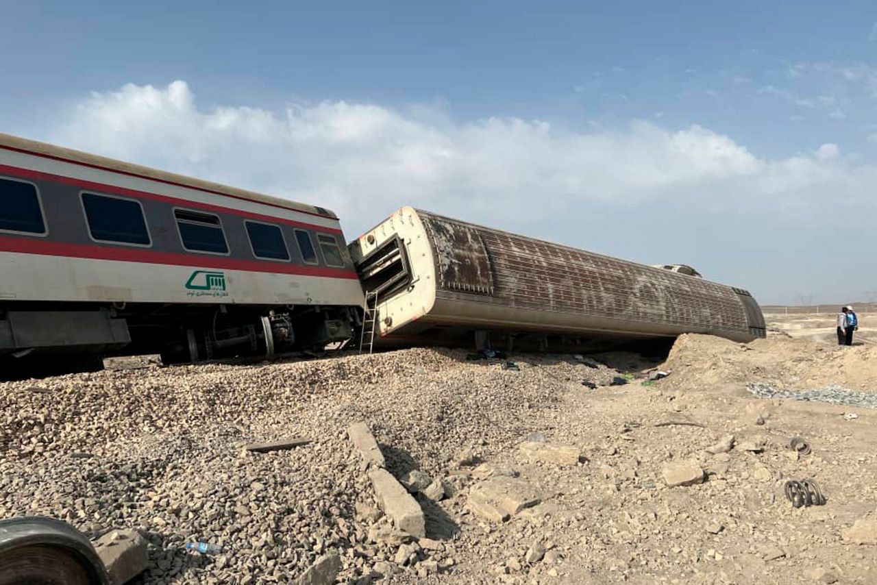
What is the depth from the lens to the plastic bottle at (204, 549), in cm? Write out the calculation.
Edges: (185, 546), (222, 550)
True span parallel to the image plane ≈ 19.8 cm
Apparent span = √((222 − 185)² + (550 − 546)²) = 37 px
Focal length ≈ 570 px
Depth = focal length × true span / apparent span = 570 × 19.8 / 37 = 305.0 cm
